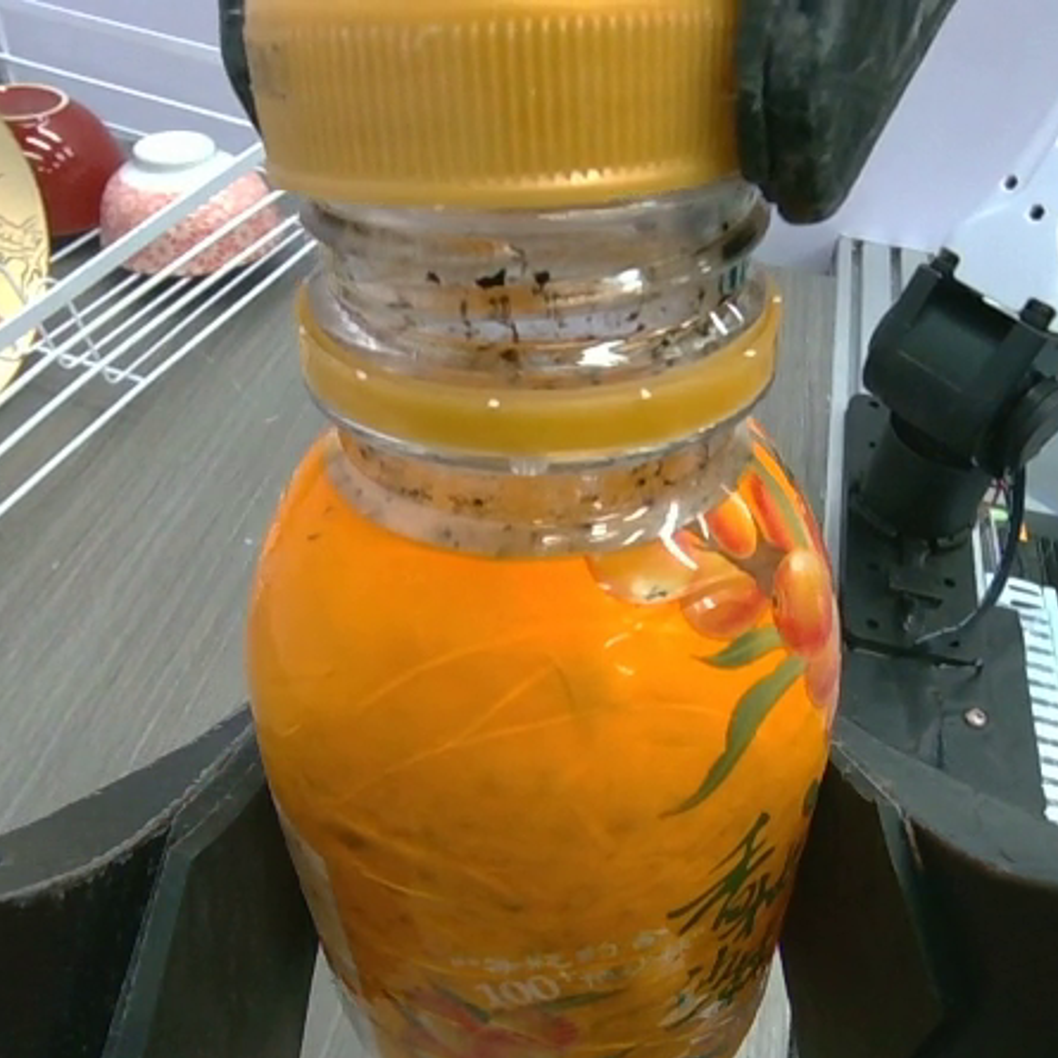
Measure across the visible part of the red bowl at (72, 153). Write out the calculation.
True size ≈ 9.6 cm
Edge pixels: (36, 84), (99, 220)
Apparent size = √((99 - 36)² + (220 - 84)²) = 150 px
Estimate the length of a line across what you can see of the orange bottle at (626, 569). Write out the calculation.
True size ≈ 5.3 cm
Edge pixels: (259, 571), (828, 569)
Apparent size = √((828 - 259)² + (571 - 569)²) = 569 px
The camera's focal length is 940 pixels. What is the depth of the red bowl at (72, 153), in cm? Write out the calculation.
Depth = focal length · true size / apparent size = 940 · 9.6 / 150 = 60.2 cm
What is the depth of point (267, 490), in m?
0.498
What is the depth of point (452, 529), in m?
0.074
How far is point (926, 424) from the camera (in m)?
0.428
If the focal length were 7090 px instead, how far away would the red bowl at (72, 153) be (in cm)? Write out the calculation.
Depth = focal length · true size / apparent size = 7090 · 9.6 / 150 = 453.8 cm
